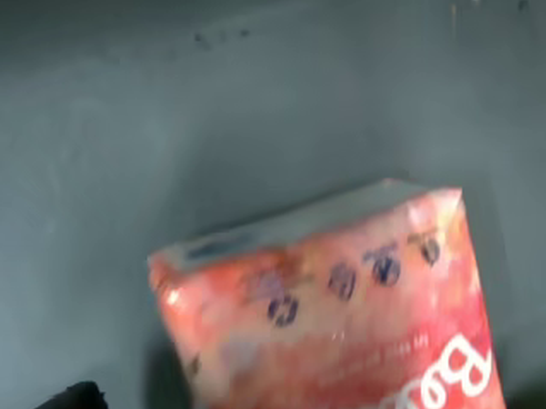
In the actual world, the spot at x=67, y=21 is how far from the spot at x=421, y=384?
A) 0.091 metres
B) 0.045 metres
A)
So how far is the spot at x=127, y=262 from the spot at x=199, y=112?
A) 0.021 metres
B) 0.033 metres
C) 0.050 metres
B)
How far is the spot at x=35, y=319 from the spot at x=281, y=219?
A) 0.007 metres
B) 0.013 metres
C) 0.026 metres
D) 0.051 metres
D)
Camera distance of the spot at x=199, y=112?
A) 0.060 metres
B) 0.112 metres
C) 0.017 metres
D) 0.032 metres
B)
Please report the distance between the lens and the spot at x=129, y=397.
A) 0.184 metres
B) 0.115 metres
B)
